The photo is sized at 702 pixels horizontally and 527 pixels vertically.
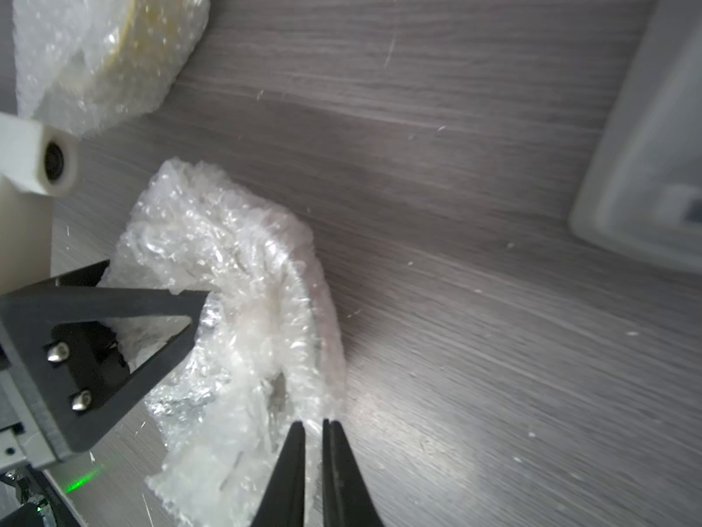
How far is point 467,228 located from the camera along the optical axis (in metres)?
0.14

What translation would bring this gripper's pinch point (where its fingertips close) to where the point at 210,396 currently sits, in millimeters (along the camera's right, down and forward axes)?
(-59, 8, 40)

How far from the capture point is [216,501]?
13.0cm

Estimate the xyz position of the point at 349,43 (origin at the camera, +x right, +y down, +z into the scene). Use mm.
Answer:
(-1, -107, 156)

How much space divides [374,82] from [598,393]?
0.541 feet

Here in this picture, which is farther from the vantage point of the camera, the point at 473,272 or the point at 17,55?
the point at 17,55

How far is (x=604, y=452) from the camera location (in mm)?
133

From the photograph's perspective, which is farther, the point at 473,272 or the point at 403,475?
the point at 403,475

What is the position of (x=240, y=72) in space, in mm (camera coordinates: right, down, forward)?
(-71, -114, 183)

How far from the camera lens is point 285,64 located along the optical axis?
17.1cm

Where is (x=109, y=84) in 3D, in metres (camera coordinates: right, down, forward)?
(-0.140, -0.097, 0.158)

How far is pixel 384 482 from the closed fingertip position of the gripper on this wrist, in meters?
0.11

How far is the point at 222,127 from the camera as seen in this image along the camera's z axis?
0.634ft

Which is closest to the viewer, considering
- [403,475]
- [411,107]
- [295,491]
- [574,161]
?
[295,491]

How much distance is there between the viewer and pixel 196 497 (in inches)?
5.20

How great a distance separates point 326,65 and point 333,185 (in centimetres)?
6.1

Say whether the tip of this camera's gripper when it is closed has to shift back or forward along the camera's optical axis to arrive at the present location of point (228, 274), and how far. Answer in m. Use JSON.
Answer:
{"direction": "forward", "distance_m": 0.035}

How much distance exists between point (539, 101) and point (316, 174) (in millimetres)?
107

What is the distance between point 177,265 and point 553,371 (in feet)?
0.57

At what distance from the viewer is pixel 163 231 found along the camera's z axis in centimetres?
12.8

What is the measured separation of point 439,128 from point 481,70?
2.6 centimetres

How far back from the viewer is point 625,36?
0.390 feet

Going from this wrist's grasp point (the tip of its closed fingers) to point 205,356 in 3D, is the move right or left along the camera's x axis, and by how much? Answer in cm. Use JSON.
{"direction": "left", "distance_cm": 6.0}

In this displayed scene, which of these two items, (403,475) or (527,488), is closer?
(527,488)

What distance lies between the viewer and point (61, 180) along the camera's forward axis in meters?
0.13

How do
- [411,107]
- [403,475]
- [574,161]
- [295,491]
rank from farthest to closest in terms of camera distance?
[403,475], [411,107], [574,161], [295,491]

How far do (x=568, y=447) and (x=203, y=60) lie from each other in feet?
0.94
